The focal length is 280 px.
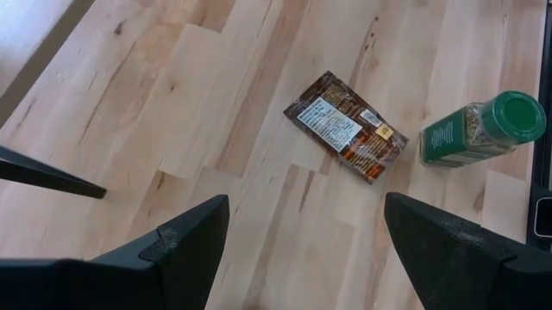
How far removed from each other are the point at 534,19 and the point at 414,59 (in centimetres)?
19.9

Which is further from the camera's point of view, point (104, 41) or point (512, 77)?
point (512, 77)

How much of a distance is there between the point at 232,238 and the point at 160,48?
23.5 cm

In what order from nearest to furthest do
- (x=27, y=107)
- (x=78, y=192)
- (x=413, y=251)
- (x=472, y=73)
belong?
(x=413, y=251) → (x=78, y=192) → (x=27, y=107) → (x=472, y=73)

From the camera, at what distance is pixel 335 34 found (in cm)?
35.3

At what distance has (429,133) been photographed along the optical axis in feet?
1.011

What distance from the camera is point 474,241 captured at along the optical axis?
6.6 centimetres

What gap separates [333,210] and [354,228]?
2.9cm

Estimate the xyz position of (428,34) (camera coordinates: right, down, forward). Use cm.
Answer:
(19.9, -16.2, 36.6)

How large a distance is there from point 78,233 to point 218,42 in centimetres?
25.5

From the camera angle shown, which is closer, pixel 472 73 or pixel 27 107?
pixel 27 107

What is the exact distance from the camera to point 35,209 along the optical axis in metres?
0.273

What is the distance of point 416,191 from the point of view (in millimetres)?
311

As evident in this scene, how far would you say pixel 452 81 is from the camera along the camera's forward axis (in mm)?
351

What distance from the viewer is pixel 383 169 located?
29.7 cm

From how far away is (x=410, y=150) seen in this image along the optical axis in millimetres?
323

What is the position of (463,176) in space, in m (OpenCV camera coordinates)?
(0.214, 0.023, 0.320)

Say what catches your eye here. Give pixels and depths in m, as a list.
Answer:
- brown packet (346, 127): 0.310 m
